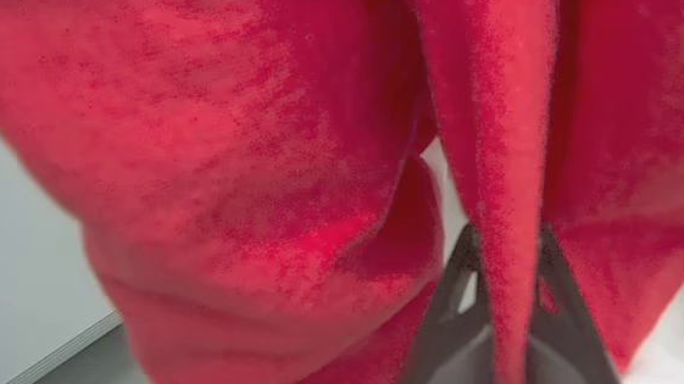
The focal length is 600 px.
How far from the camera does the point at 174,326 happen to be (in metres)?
0.107

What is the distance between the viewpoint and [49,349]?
0.588 m

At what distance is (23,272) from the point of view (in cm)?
54.3

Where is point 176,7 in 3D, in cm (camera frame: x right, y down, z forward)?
(-1.9, -2.2, 7.7)

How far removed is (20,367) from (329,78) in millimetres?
581

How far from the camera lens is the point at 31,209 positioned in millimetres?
522

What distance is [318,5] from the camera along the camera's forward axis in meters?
0.083

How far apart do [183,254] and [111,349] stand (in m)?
0.644

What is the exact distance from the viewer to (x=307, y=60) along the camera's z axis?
8.6 centimetres

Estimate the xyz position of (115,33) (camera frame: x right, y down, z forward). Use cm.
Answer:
(-2.6, -1.9, 7.7)

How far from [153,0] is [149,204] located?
0.086 ft

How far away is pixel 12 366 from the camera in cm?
57.2

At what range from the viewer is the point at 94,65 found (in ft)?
0.257

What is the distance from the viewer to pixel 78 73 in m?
0.078

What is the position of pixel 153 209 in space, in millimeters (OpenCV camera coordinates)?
(-24, 2, 86)
